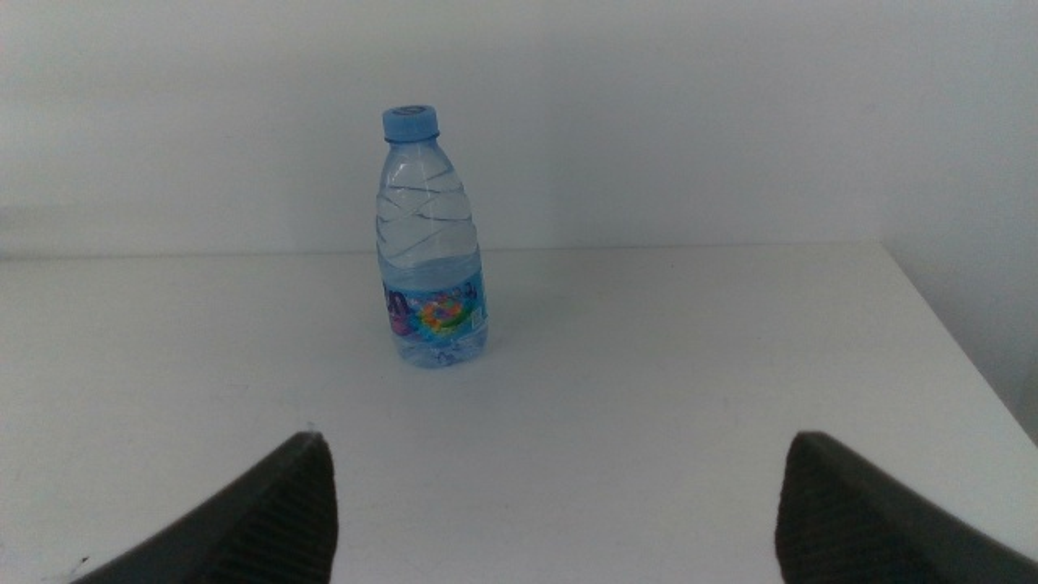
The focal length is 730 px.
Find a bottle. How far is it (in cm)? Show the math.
Pixel: (430, 265)
Endpoints: (403, 108), (447, 364)
Apparent size = sqrt((447 - 403)^2 + (364 - 108)^2) = 260 px
Real size: about 16.4 cm
Distance = focal length * real size / apparent size = 730 * 16.4 / 260 = 46.0 cm
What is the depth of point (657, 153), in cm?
60.8
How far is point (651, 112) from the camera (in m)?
0.593
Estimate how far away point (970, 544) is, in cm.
8.2
